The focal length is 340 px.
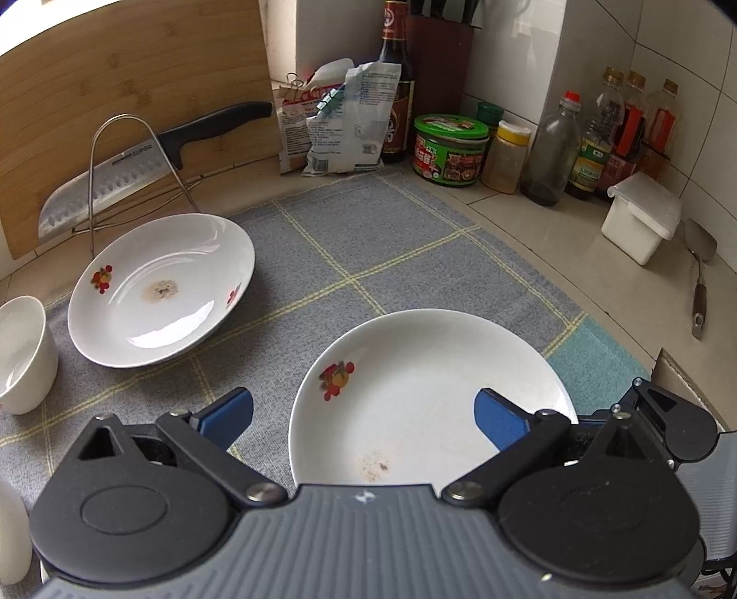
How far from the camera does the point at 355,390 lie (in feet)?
0.72

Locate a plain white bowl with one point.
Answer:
(23, 355)

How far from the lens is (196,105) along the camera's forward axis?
0.969ft

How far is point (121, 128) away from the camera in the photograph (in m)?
0.25

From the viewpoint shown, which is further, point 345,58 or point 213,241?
point 345,58

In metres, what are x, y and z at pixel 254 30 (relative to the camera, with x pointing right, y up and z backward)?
(-0.130, 0.327, -0.289)

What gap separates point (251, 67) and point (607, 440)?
44.1 centimetres

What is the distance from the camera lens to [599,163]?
1.373 ft

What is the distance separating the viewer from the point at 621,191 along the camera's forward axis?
0.35m

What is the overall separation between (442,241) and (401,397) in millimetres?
192

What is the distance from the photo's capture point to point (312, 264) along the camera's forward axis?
0.31 meters

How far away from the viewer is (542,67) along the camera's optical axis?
341 mm

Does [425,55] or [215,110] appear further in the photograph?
[425,55]

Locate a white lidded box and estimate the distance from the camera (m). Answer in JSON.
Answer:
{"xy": [642, 216], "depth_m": 0.328}

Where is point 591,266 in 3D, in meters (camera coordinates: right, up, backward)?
(0.278, 0.051, -0.354)

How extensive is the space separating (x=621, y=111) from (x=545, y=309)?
0.39 metres

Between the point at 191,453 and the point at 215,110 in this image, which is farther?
the point at 215,110

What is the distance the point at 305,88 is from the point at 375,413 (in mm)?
412

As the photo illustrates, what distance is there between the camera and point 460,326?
0.784ft
